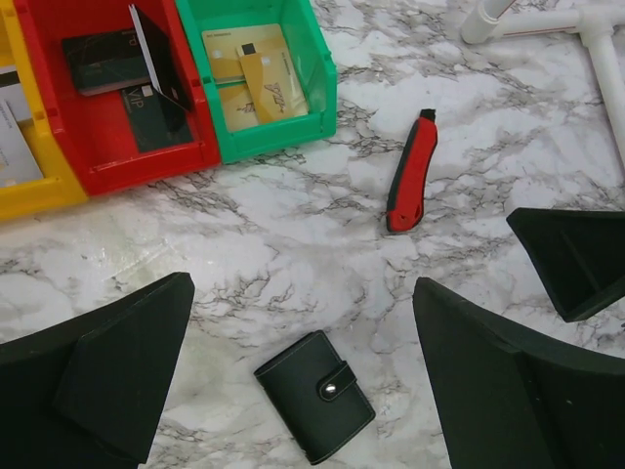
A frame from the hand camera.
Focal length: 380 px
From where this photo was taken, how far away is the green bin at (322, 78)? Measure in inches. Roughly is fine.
14

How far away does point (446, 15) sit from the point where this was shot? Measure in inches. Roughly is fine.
19

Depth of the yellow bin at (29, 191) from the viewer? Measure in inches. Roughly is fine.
12

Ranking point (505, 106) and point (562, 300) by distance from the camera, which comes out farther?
point (505, 106)

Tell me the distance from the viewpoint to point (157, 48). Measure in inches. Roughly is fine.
14

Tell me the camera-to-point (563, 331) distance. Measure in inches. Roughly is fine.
18

